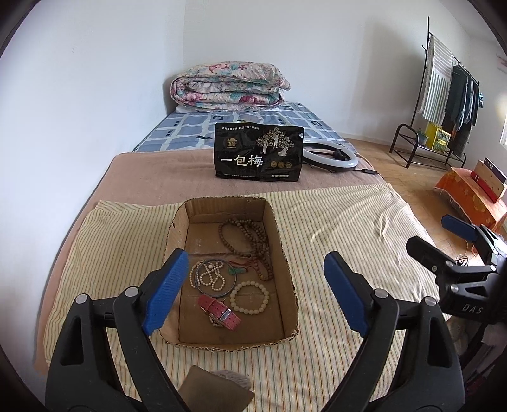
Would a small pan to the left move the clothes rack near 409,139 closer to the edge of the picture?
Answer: yes
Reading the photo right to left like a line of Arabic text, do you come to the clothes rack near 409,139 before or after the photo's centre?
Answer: before
